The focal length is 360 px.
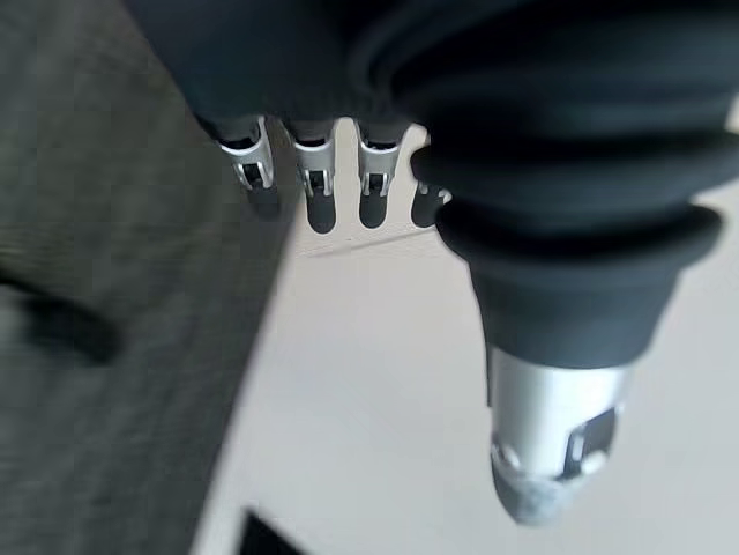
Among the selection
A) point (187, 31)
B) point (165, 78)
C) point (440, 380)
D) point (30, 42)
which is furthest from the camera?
point (165, 78)

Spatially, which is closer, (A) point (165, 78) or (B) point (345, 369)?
(B) point (345, 369)

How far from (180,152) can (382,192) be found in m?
0.546

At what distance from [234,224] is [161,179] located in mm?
124

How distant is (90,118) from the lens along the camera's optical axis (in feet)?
1.609

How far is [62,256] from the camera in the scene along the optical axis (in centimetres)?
46.5

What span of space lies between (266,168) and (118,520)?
1.938 feet

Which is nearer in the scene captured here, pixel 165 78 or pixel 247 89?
pixel 247 89

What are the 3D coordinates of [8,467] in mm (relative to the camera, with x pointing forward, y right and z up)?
(419, -438, -205)

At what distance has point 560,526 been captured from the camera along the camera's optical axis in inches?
9.82

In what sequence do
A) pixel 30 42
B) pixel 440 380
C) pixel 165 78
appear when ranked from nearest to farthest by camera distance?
pixel 440 380
pixel 30 42
pixel 165 78

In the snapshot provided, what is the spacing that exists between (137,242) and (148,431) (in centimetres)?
27.7

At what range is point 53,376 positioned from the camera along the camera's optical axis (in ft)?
1.486

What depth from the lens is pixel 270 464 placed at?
20.01 inches

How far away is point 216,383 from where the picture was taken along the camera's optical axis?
59.0 centimetres

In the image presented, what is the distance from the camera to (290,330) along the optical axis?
1.985ft

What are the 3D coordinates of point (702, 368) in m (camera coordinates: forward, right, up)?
(0.225, 0.211, -0.046)

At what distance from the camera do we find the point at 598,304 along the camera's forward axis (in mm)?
49

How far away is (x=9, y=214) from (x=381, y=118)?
571 mm

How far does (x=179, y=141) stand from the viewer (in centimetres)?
56.9

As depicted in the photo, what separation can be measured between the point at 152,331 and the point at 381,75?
58.2 cm

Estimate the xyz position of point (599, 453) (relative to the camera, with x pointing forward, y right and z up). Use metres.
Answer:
(0.065, 0.041, -0.029)

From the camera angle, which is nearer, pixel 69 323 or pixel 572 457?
pixel 572 457
